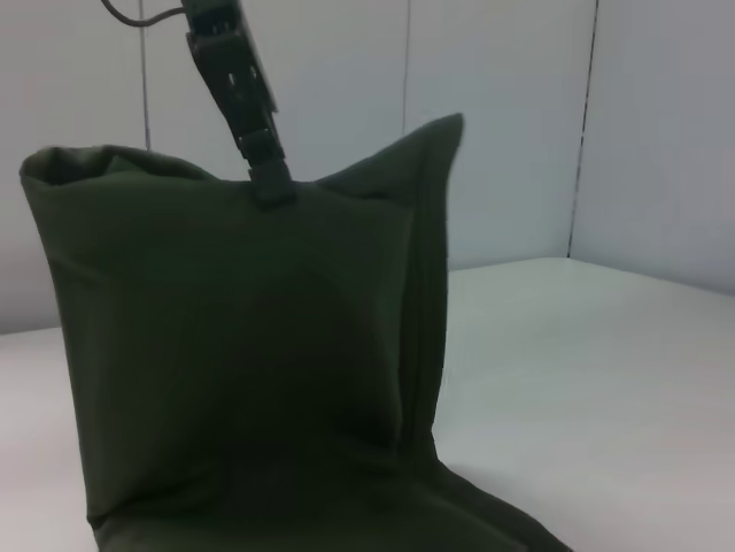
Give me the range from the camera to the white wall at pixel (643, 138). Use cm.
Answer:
115.1 centimeters
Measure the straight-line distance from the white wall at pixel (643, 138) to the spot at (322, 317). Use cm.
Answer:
92.4 centimeters
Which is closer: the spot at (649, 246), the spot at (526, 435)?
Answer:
The spot at (526, 435)
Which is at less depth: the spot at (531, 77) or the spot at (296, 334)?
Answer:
The spot at (296, 334)
